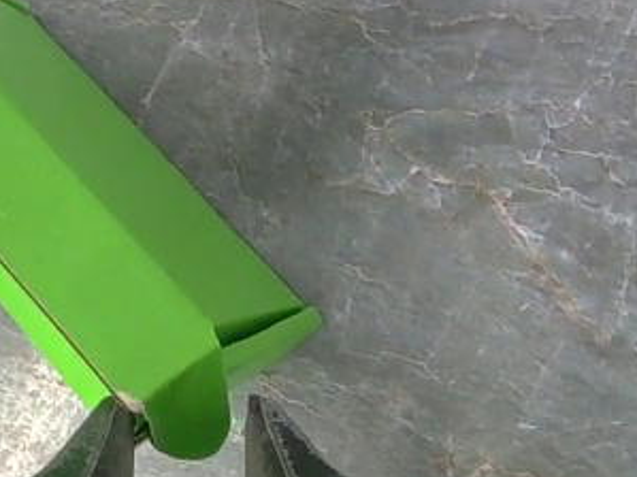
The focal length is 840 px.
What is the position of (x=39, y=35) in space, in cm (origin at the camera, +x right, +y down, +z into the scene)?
(-7.9, -5.7, 23.1)

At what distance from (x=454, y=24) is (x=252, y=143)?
0.062 m

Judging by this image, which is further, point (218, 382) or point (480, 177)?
point (480, 177)

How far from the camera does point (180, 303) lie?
0.144 metres

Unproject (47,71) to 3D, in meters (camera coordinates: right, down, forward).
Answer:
(-0.067, -0.041, 0.203)

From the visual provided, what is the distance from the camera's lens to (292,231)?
0.230 m

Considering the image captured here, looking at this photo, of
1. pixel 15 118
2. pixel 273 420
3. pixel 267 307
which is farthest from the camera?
pixel 267 307

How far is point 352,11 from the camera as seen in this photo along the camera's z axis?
0.775 ft

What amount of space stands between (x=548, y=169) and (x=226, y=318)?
108 millimetres

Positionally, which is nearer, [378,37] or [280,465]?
[280,465]

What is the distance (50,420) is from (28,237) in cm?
10.7

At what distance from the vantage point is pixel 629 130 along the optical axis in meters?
0.226

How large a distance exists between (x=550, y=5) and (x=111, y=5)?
0.120 meters

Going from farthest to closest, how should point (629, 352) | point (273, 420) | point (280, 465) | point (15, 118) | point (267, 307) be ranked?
point (629, 352), point (267, 307), point (15, 118), point (273, 420), point (280, 465)

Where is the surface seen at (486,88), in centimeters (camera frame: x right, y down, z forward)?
(4.3, -3.9, 23.0)

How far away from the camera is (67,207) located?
0.480 feet

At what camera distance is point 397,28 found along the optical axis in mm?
234

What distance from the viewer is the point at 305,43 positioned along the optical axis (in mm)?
236

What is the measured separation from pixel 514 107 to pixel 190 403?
12.9 cm

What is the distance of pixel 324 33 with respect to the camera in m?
0.236

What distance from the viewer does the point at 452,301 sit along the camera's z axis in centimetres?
22.4

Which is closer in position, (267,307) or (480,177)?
(267,307)

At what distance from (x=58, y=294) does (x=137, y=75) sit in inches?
4.62
